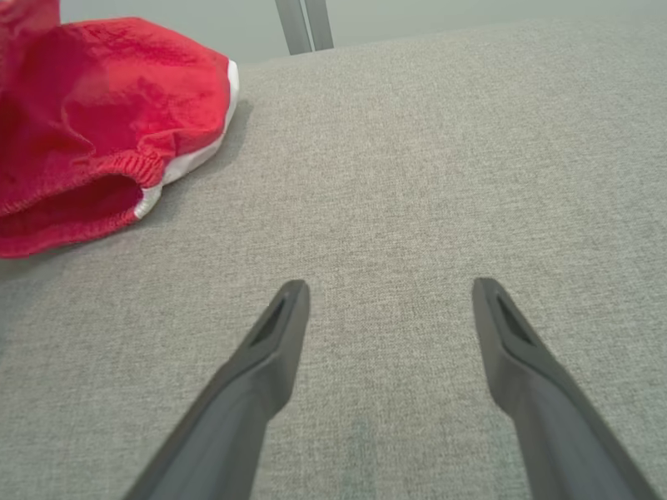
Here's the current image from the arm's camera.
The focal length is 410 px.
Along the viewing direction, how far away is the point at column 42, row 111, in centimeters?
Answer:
Approximately 22 cm.
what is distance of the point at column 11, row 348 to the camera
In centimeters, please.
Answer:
Approximately 20 cm.
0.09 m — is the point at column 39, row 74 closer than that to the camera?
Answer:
No.
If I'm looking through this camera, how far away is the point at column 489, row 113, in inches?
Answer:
Approximately 10 in.
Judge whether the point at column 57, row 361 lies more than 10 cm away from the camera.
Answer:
Yes.
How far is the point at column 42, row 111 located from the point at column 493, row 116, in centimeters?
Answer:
Approximately 25 cm.
